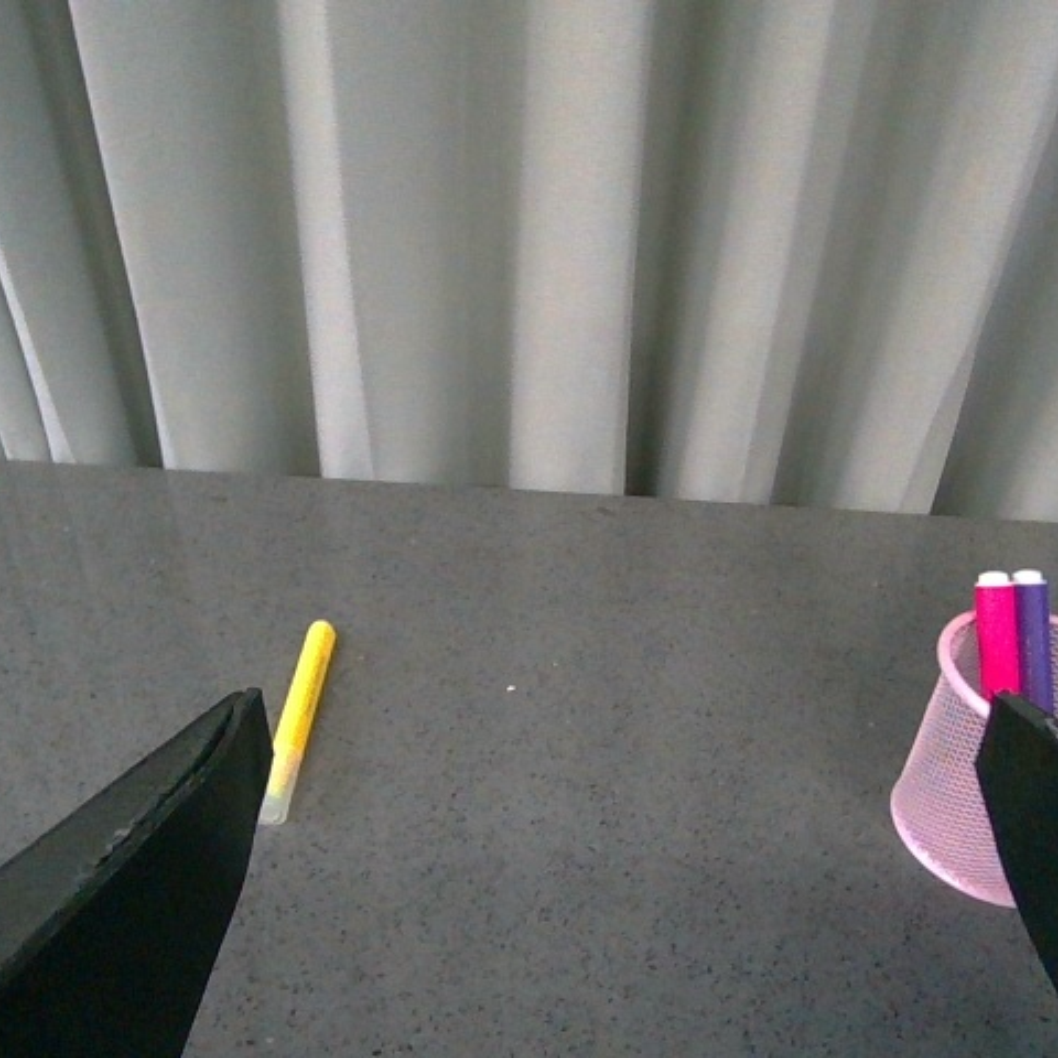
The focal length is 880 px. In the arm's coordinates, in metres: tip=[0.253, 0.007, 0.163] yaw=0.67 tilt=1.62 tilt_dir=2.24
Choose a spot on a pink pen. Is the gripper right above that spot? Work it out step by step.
Pink pen: at (999, 644)
Spot straight below the gripper: below the image
Offset right in the image ≈ 0.178 m
Offset up in the image ≈ 0.204 m
Image right, in the arm's axes = (cos(yaw), sin(yaw)) = (cos(0.67), sin(0.67)) = (0.784, 0.621)
Image up, in the arm's axes = (-sin(yaw), cos(yaw)) = (-0.621, 0.784)
Move = offset right × image right + offset up × image up = 0.178 × (0.784, 0.621) + 0.204 × (-0.621, 0.784) = (0.013, 0.270) m
Goal = tip + move = (0.253, 0.007) + (0.013, 0.270) = (0.266, 0.277) m
Distance to move = √(0.013² + 0.270²) = 0.270 m
Lined up (within 0.02 m)? 0.270 ≥ 0.02, so no
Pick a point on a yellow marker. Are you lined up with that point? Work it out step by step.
Yellow marker: at (294, 728)
Spot straight below the gripper: below the image
Offset right in the image ≈ -0.119 m
Offset up in the image ≈ 0.260 m
Image right, in the arm's axes = (cos(yaw), sin(yaw)) = (cos(0.67), sin(0.67)) = (0.784, 0.621)
Image up, in the arm's axes = (-sin(yaw), cos(yaw)) = (-0.621, 0.784)
Move = offset right × image right + offset up × image up = -0.119 × (0.784, 0.621) + 0.260 × (-0.621, 0.784) = (-0.255, 0.130) m
Goal = tip + move = (0.253, 0.007) + (-0.255, 0.130) = (-0.002, 0.137) m
Distance to move = √((-0.255)² + 0.130²) = 0.286 m
Lined up (within 0.02 m)? 0.286 ≥ 0.02, so no
